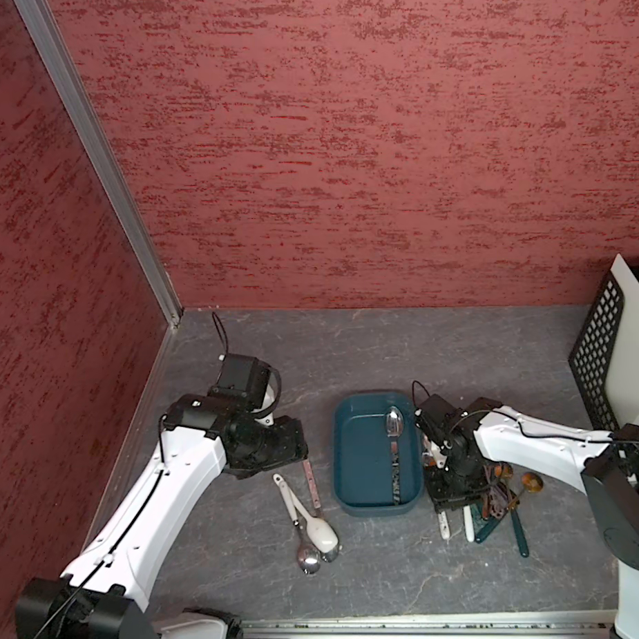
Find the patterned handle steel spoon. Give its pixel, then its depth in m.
(394, 421), 1.005 m
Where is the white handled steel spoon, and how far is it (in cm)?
(309, 561), 85.8 cm
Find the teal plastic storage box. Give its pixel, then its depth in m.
(361, 461), 0.964 m
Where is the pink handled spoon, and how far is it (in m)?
(309, 557), 0.863 m
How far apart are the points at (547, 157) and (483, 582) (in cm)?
77.9
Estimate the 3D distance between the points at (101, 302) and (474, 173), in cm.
76.6
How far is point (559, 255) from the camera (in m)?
1.142
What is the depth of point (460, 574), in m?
0.844
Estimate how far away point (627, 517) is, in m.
0.495
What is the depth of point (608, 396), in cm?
97.4
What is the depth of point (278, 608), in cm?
81.0
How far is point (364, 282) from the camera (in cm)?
119.1
